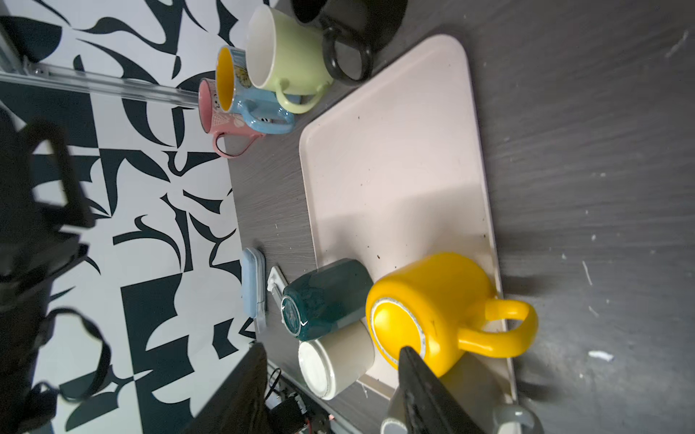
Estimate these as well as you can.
Sorting items by how far they are from the camera, farthest first, does the black mug located at 363,23 come after the blue mug located at 244,100?
yes

If the arm drove the camera straight at either of the black mug located at 363,23 or the blue mug located at 244,100 at the same speed, which would leave less time to stop before impact?
the black mug

To drag the black mug located at 363,23 away from the blue mug located at 244,100, should I pull it rightward in the picture?
yes

Which way, left or right in the camera view, would the blue mug located at 244,100 need to slide to close the horizontal gap with the black mug located at 363,23?
right

